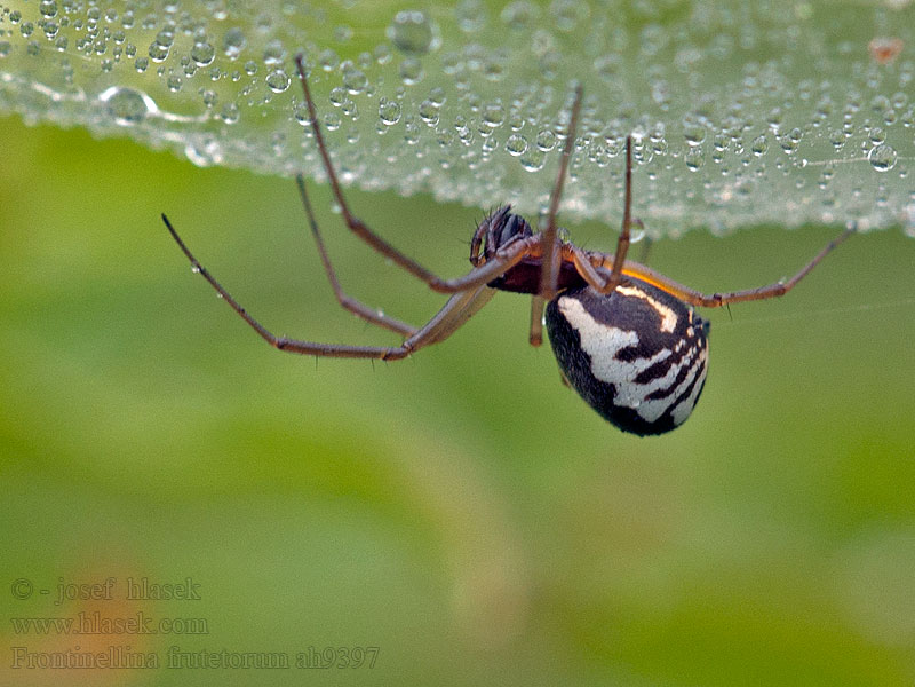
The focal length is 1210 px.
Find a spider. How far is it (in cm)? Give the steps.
Location: (580, 294)
Endpoints: (162, 214), (780, 294)
Apparent size = √((780 − 162)² + (294 − 214)²) = 623 px
Real size ≈ 1.1 cm
Distance from the camera = focal length × real size ÷ apparent size = 1210 × 1.1 ÷ 623 = 2.1 cm
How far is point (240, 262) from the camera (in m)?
0.03
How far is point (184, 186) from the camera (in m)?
0.03
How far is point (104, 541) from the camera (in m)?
0.03
